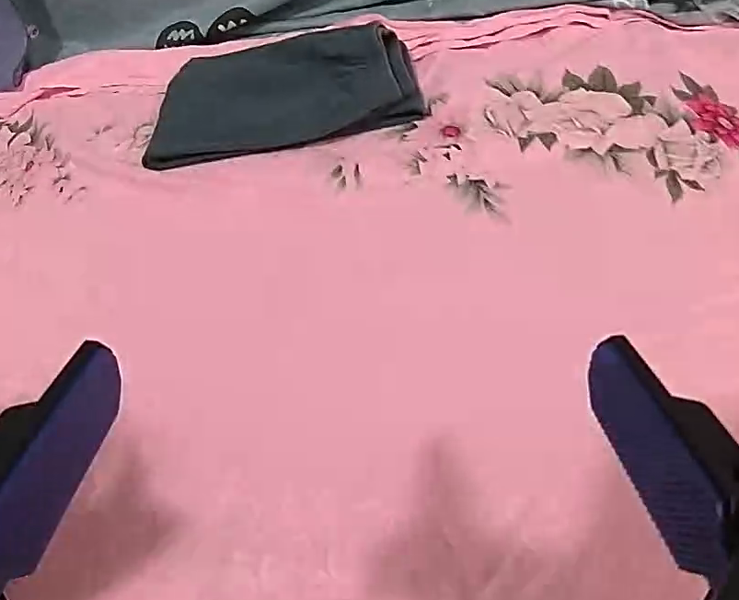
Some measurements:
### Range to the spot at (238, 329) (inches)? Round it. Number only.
14

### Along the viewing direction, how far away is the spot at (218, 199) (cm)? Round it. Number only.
44

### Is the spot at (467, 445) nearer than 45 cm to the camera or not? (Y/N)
Y

